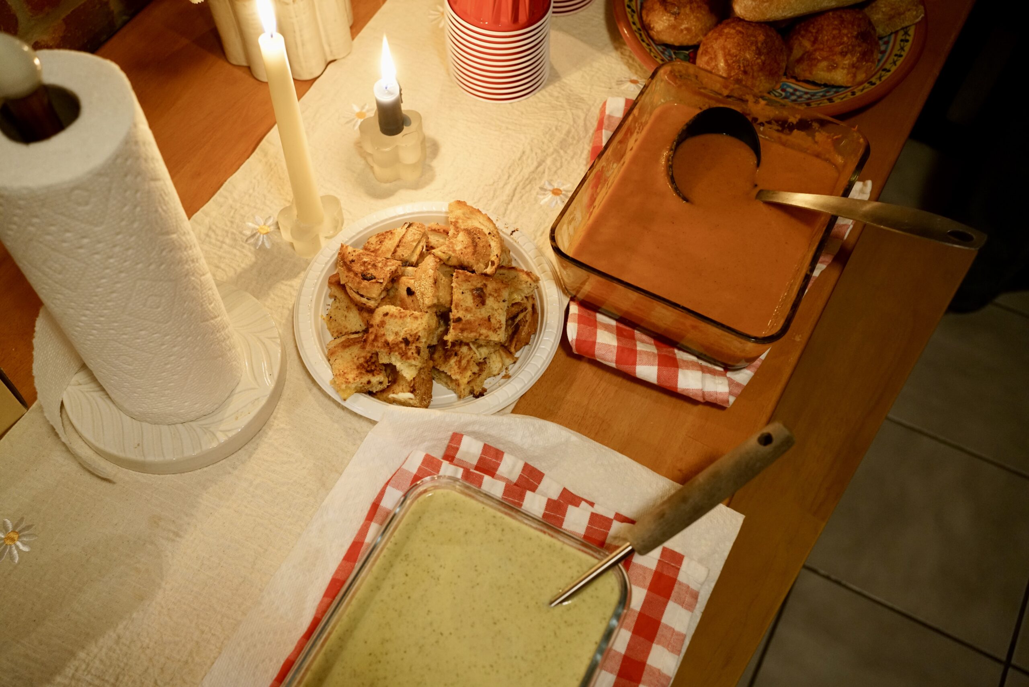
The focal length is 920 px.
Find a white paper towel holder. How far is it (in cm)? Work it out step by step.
Location: (197, 432)
Opposite edges: (95, 450), (284, 357)
Span in the image = √((284 - 95)² + (450 - 357)²) = 211 px
Physical span ≈ 16.9 cm
Depth = focal length × physical span / span in the image = 920 × 16.9 / 211 = 73.7 cm
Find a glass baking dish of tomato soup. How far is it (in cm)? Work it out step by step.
Location: (720, 229)
Opposite edges: (600, 309), (825, 118)
Span in the image = √((825 - 600)² + (309 - 118)²) = 295 px
Physical span ≈ 26.2 cm
Depth = focal length × physical span / span in the image = 920 × 26.2 / 295 = 81.7 cm
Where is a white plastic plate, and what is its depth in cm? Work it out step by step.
Location: (441, 395)
Opposite edges: (298, 298), (559, 335)
Span in the image = √((559 - 298)² + (335 - 298)²) = 264 px
Physical span ≈ 22.6 cm
Depth = focal length × physical span / span in the image = 920 × 22.6 / 264 = 78.8 cm
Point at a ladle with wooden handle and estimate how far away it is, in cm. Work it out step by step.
Location: (824, 203)
Opposite edges: (682, 129), (978, 246)
Span in the image = √((978 - 682)² + (246 - 129)²) = 318 px
Physical span ≈ 26.3 cm
Depth = focal length × physical span / span in the image = 920 × 26.3 / 318 = 76.1 cm
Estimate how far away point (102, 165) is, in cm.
51.6
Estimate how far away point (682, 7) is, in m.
0.935
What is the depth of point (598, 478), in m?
0.747
